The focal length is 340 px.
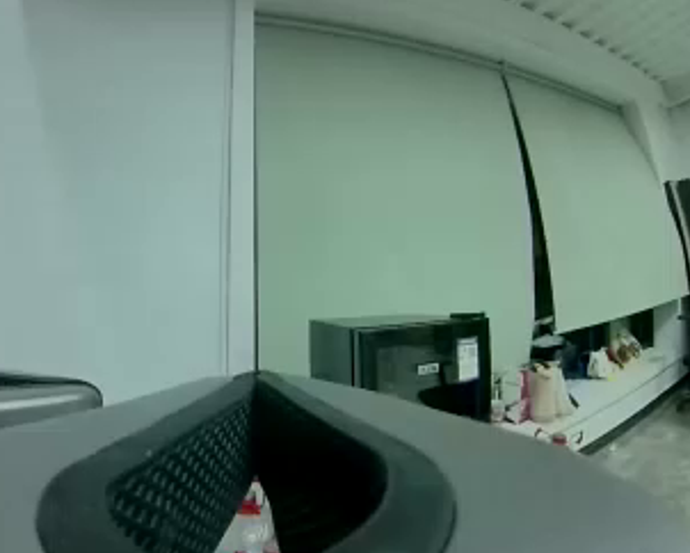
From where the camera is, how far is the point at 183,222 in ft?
3.943

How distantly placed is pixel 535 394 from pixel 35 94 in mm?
2854

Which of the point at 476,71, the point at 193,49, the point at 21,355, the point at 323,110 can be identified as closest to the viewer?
the point at 21,355

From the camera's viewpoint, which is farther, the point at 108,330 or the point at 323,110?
the point at 323,110

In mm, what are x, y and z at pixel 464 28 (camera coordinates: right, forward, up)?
(832, 1838, 1494)

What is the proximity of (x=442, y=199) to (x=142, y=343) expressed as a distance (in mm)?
1604

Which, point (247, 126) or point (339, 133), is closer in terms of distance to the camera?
point (247, 126)

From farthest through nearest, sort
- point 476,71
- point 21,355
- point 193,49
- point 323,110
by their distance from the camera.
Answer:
1. point 476,71
2. point 323,110
3. point 193,49
4. point 21,355

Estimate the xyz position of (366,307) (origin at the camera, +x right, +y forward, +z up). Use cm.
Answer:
(10.2, 164.6, -14.4)

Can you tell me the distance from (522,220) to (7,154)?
2710 millimetres

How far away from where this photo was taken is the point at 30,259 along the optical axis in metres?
0.957

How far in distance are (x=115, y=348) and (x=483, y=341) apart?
1210 millimetres

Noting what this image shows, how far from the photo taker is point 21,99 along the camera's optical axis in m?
0.906

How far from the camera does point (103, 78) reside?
1057 mm

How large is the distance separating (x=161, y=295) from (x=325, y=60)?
1487 millimetres

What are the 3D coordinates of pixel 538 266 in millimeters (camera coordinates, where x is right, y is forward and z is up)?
(1202, 2119, 33)

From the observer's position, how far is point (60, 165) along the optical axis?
0.997 metres

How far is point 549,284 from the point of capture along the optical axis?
2.125 m

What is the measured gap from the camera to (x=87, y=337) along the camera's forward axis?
1.051 meters

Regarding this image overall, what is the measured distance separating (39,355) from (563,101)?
3.672 meters

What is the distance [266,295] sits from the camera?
146.5 cm

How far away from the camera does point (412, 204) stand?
5.856ft

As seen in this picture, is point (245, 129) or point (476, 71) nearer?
point (245, 129)
